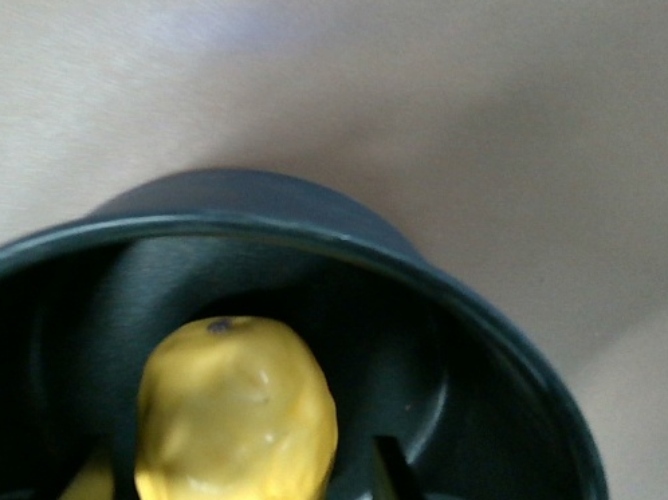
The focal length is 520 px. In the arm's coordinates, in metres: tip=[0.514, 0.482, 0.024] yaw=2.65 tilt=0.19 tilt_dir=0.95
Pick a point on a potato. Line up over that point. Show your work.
Potato: pixel (236, 464)
Where the gripper would land: (245, 453)
Error right in the picture ≈ 0.000 m
Error up in the picture ≈ 0.013 m, after correcting for the viewing angle (in raw pixels, the point is below the landing spot)
Picture right, in the arm's axes = (cos(yaw), sin(yaw)) = (cos(2.65), sin(2.65)) = (-0.882, 0.472)
Picture up, in the arm's axes = (-sin(yaw), cos(yaw)) = (-0.472, -0.882)
Move = error right * picture right + error up * picture up = 0.000 * (-0.882, 0.472) + 0.013 * (-0.472, -0.882) = (-0.006, -0.011) m
Goal = tip + move = (0.514, 0.482) + (-0.006, -0.011) = (0.508, 0.471) m
Length of the move = sqrt((-0.006)^2 + (-0.011)^2) = 0.013 m
Lined up before moving (within 0.02 m)? 0.013 < 0.02, so yes
